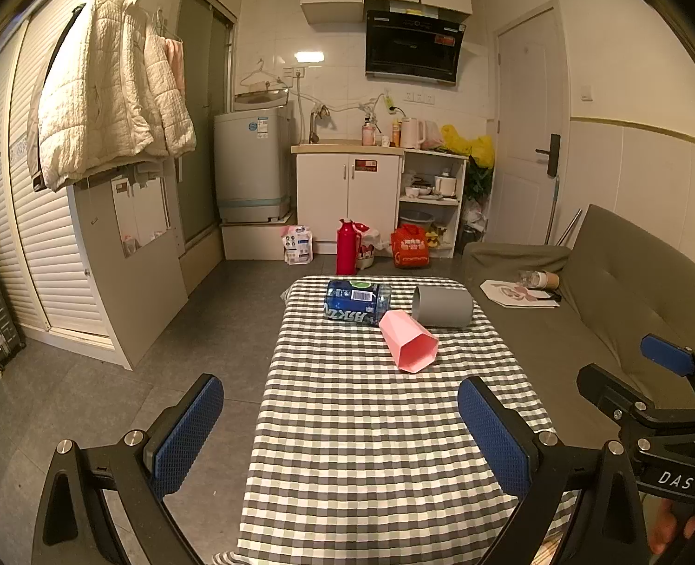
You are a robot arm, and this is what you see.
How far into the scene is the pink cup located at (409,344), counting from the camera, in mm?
397 millimeters
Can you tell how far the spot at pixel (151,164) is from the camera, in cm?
95.0 centimeters
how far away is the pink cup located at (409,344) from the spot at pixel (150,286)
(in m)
1.254 meters
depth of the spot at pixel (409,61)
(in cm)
165.7 centimeters
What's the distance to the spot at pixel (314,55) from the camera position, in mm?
1747 millimeters
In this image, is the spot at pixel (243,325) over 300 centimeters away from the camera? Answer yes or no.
no
